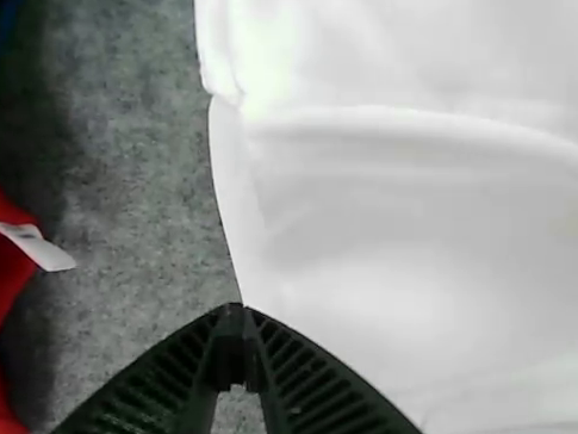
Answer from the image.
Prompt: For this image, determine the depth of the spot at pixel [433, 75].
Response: 14.0 cm

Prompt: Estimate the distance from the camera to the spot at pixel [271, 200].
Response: 14.5 cm

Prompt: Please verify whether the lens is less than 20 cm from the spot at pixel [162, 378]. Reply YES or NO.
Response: YES

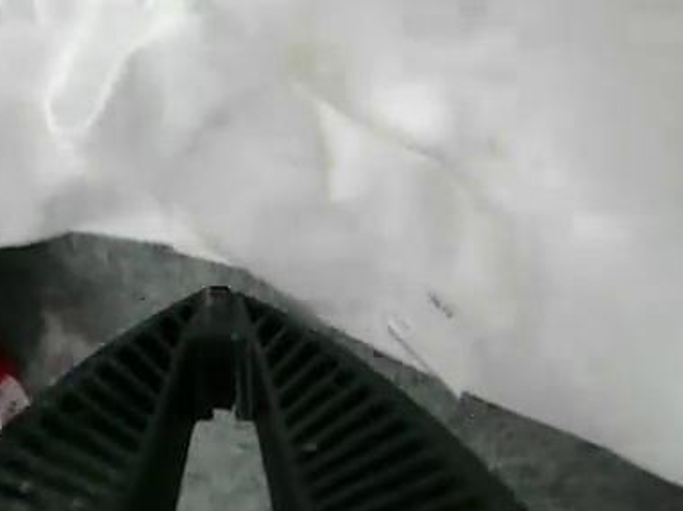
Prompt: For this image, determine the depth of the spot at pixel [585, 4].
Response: 13.4 cm

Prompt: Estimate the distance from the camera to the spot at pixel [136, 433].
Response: 9.6 cm

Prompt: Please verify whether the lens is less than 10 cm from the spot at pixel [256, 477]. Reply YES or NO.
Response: NO

